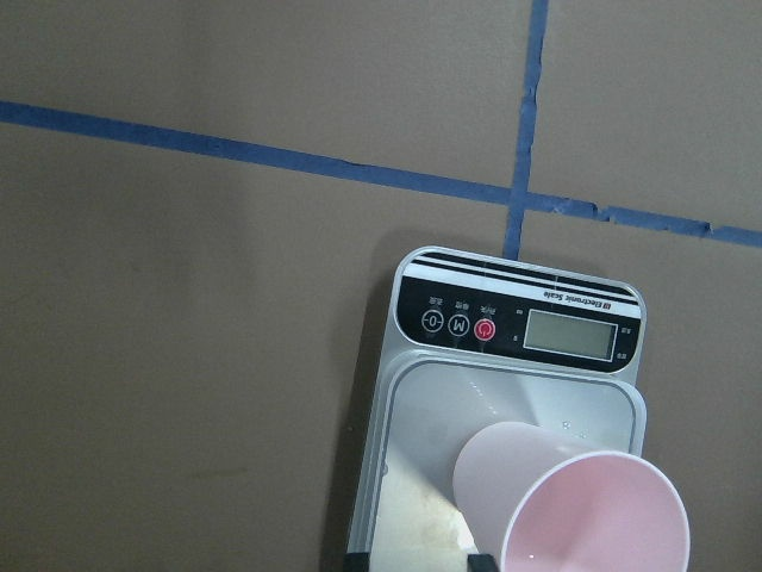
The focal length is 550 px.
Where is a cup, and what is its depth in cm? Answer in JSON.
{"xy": [549, 501], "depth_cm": 27.6}
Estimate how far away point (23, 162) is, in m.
0.27
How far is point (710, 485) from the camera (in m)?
0.35
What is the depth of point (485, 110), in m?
0.31
